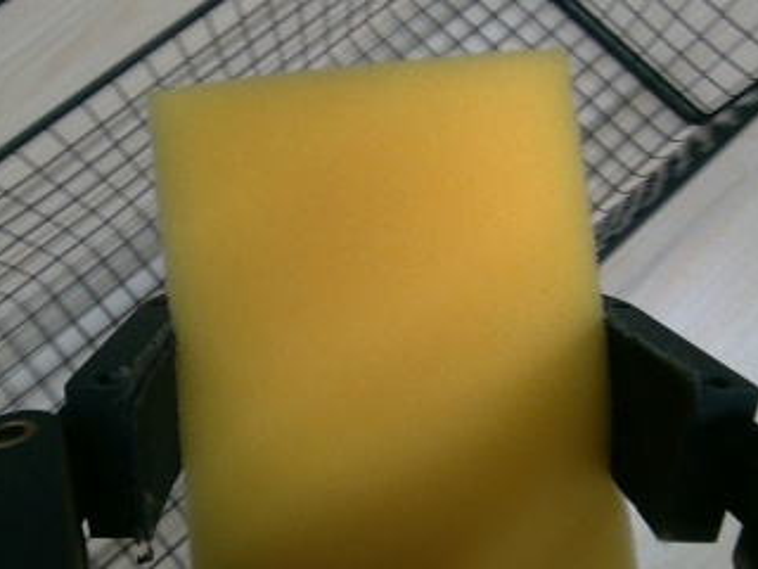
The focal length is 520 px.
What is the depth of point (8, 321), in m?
0.224
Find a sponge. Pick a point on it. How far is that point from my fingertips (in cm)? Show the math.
Where the fingertips would meet: at (380, 318), depth ≈ 11.4 cm
Sponge: at (373, 309), depth ≈ 7.7 cm
Forward = object depth - fingertip depth = 7.7 - 11.4 = -3.7 cm
Right of the fingertips ≈ -0.4 cm
Down from the fingertips ≈ -0.4 cm
Total distance = √(forward² + right² + down²) = √((-3.7)² + (-0.4)² + (-0.4)²) = 3.7 cm
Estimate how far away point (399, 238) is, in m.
0.077
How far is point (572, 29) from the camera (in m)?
0.253
